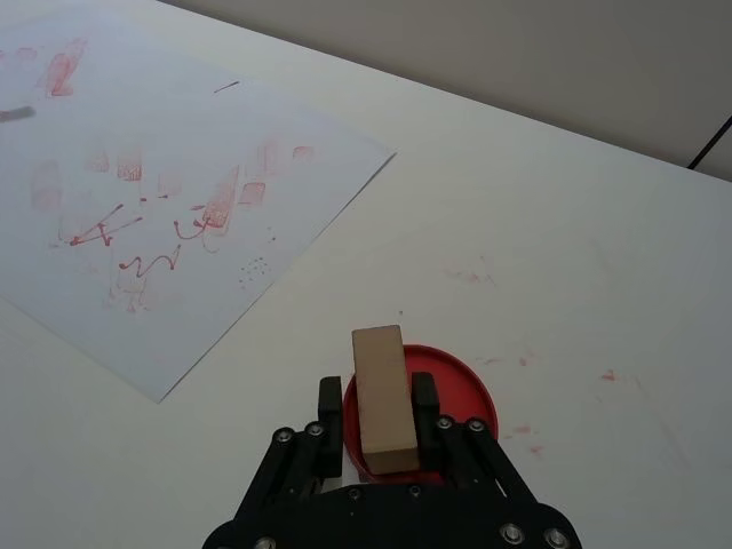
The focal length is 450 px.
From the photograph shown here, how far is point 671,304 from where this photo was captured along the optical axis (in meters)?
0.261

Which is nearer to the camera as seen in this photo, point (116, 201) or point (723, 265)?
point (116, 201)

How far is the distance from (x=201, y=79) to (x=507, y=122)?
0.761ft

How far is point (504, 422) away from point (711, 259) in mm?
197

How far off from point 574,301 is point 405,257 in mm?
99

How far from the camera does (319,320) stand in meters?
0.226

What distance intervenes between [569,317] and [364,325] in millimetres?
114

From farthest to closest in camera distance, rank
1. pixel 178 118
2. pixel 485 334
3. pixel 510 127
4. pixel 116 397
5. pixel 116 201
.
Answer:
pixel 510 127 → pixel 178 118 → pixel 116 201 → pixel 485 334 → pixel 116 397

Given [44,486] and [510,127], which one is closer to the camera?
[44,486]

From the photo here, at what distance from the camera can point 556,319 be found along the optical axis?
244 millimetres

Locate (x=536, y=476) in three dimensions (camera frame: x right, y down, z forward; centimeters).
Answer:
(7.5, 8.7, 19.2)

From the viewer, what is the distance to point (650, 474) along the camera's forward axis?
0.651ft

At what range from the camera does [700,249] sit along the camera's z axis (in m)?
0.292

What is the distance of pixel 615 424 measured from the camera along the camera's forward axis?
0.691 feet

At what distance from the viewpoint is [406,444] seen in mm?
146

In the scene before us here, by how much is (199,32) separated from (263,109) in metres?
0.112

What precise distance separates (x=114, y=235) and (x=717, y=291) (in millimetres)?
352

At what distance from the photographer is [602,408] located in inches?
8.45

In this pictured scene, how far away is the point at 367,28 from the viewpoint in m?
0.354

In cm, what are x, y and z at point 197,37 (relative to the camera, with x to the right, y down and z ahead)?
(-13.4, -19.2, 36.1)

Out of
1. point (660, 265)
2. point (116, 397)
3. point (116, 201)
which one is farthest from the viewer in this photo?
point (660, 265)

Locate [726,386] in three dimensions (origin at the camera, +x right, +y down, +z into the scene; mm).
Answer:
(189, 58, 232)

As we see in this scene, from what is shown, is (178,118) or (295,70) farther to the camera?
(295,70)
